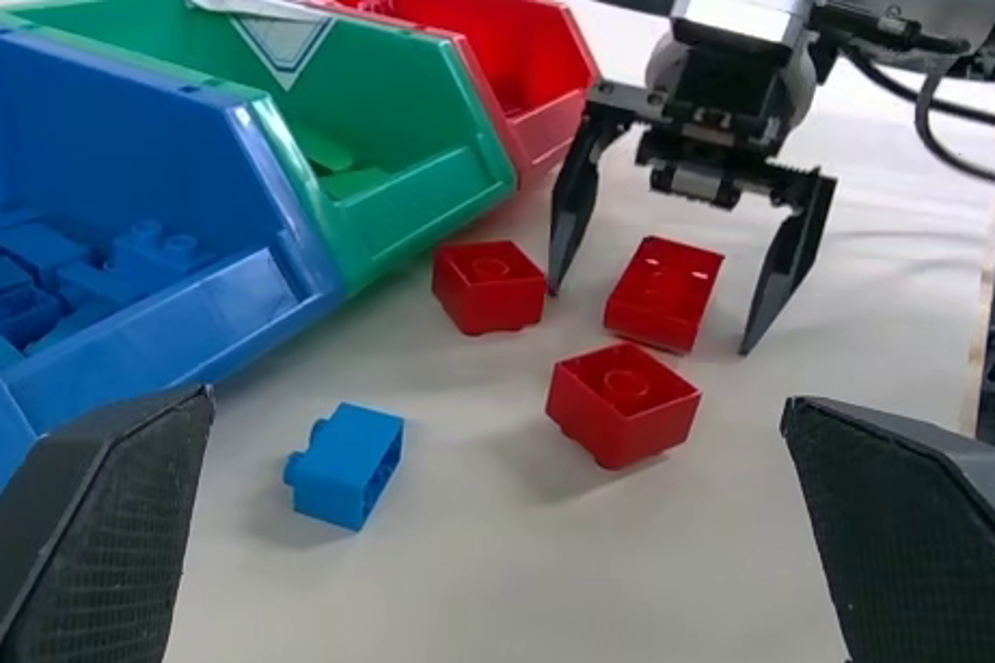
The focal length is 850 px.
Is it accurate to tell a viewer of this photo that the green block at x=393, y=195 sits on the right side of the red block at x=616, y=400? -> No
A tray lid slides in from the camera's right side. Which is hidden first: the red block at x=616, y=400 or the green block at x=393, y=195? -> The red block
